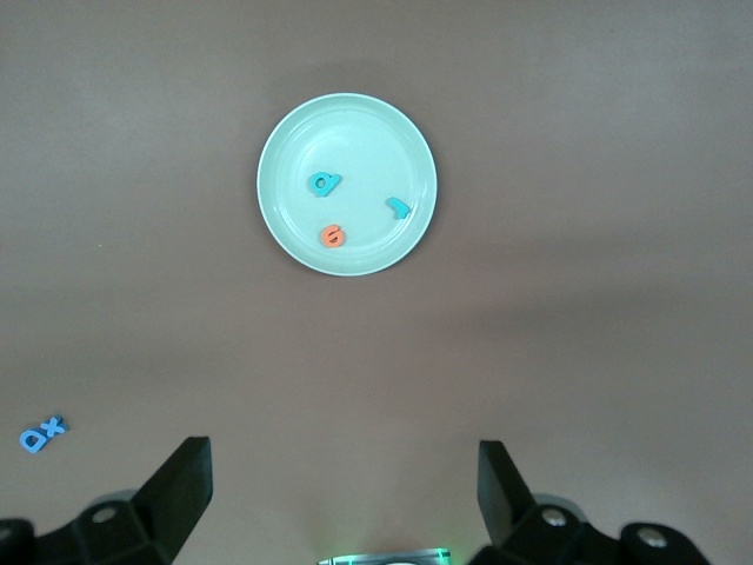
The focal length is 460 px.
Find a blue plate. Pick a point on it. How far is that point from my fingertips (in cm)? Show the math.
Where the fingertips would meet: at (349, 450), depth ≈ 16.4 cm
Blue plate: at (357, 138), depth ≈ 50.8 cm
Forward = object depth − fingertip depth = 50.8 − 16.4 = 34.4 cm
Right of the fingertips ≈ -1.4 cm
Down from the fingertips ≈ -22.3 cm
Distance = √(forward² + right² + down²) = √(34.4² + (-1.4)² + (-22.3)²) = 41.0 cm
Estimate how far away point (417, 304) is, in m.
0.57
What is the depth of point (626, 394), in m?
0.60
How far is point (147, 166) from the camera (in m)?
0.51
